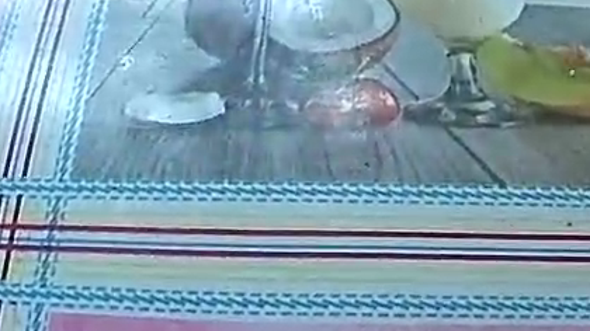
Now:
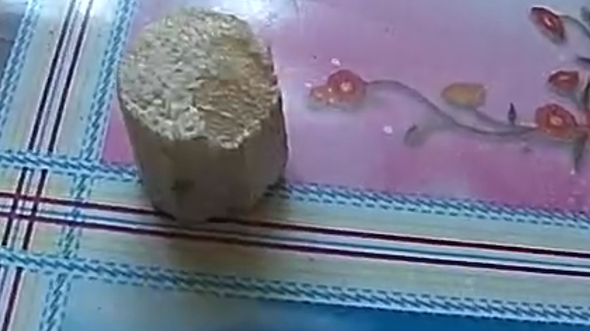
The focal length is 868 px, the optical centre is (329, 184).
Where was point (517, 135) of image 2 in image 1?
out of view
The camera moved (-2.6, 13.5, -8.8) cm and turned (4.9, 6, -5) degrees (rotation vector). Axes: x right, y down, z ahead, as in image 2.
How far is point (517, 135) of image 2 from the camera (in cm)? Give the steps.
In image 1: out of view, so can't triangulate
Estimated depth ≈ 16.6 cm
